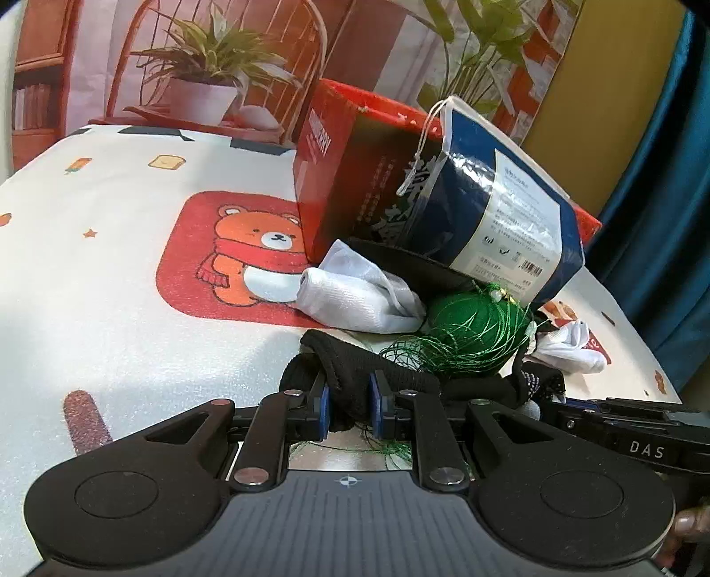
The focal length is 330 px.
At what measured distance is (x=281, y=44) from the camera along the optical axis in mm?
454

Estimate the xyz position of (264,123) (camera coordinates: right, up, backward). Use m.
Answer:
(-0.158, 0.336, -0.558)

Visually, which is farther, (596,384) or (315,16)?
(315,16)

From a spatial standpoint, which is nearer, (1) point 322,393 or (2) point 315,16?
(1) point 322,393

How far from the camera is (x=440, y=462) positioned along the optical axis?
63 millimetres

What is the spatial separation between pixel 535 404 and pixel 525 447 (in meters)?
0.13

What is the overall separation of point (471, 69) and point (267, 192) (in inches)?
20.98

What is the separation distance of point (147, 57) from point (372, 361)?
2.152ft

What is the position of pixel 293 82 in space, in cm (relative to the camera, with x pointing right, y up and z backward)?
(-10.0, 40.1, -51.2)

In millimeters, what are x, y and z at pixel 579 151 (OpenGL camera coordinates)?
(568, 362, -601)

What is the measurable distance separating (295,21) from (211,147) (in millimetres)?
303

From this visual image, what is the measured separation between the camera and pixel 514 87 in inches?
21.81

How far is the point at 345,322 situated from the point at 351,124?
0.415 ft

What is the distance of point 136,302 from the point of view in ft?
0.57

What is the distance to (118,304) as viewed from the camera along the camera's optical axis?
167 mm

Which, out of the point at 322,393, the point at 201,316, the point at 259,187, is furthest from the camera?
the point at 259,187

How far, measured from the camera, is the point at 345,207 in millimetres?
228

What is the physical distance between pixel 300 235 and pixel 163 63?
49.5 cm

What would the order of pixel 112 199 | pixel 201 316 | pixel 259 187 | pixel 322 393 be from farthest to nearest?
pixel 259 187, pixel 112 199, pixel 201 316, pixel 322 393

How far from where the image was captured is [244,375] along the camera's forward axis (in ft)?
0.55

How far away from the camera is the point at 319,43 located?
1.528ft

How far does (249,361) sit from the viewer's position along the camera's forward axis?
0.573 feet

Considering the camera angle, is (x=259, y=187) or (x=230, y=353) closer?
(x=230, y=353)
